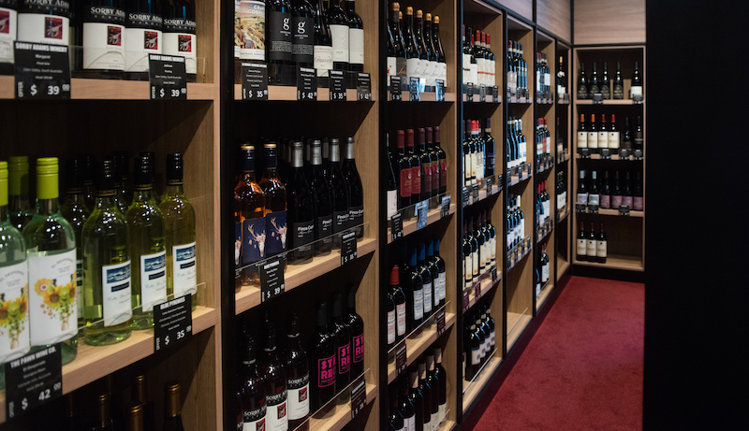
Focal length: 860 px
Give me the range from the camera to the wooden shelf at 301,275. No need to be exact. Close to 1.8 m.
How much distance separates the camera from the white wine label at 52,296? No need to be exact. About 1.3 m.
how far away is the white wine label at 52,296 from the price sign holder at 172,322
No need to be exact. roughly 0.2 m
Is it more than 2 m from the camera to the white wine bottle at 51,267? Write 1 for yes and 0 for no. 0
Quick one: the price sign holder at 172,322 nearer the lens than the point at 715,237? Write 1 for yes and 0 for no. 0
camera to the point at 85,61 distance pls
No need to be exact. Around 1.3 m.
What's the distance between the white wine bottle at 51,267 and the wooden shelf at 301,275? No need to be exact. The distance is about 0.6 m.
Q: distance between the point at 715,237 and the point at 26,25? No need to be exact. Approximately 1.0 m.
